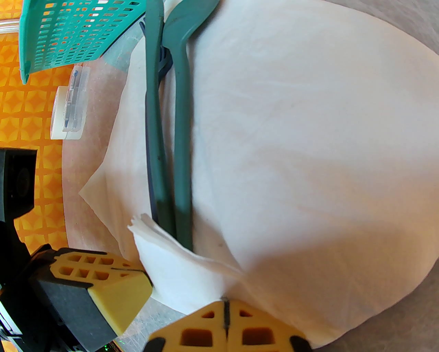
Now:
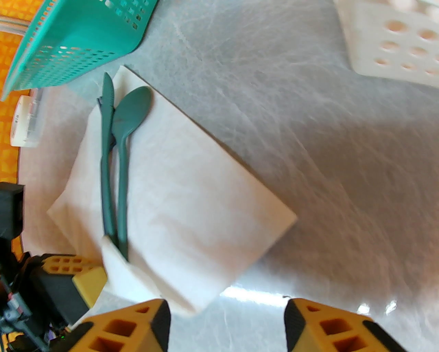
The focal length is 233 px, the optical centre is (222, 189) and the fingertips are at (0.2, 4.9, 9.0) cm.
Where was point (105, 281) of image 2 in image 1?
[149, 293]
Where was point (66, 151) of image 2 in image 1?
[103, 127]
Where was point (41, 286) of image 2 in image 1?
[44, 295]
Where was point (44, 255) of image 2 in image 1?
[61, 249]
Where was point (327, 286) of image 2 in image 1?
out of view
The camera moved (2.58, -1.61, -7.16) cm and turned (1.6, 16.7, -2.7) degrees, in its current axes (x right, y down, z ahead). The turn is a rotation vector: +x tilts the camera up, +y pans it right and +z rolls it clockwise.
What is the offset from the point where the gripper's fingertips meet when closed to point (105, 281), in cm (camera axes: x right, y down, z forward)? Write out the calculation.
Match in image 1: (149, 293)
Lens distortion: too large to triangulate
Depth: about 18.1 cm
Right of the camera: about -11.0 cm
Down from the camera: about 8.5 cm
Offset = (right, down, depth) - fingertips = (-11.0, 8.5, 18.1) - (0.2, 4.9, 9.0) = (-11.2, 3.6, 9.1) cm
Is that point where the fingertips would close? no
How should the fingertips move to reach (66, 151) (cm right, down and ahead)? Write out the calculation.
Match in image 1: (103, 127)
Lens distortion: too large to triangulate
Depth: about 22.9 cm
Right of the camera: about -19.2 cm
Down from the camera: about -4.6 cm
Offset = (right, down, depth) - fingertips = (-19.2, -4.6, 22.9) - (0.2, 4.9, 9.0) = (-19.4, -9.5, 13.9) cm
Is that point where the fingertips would close? no
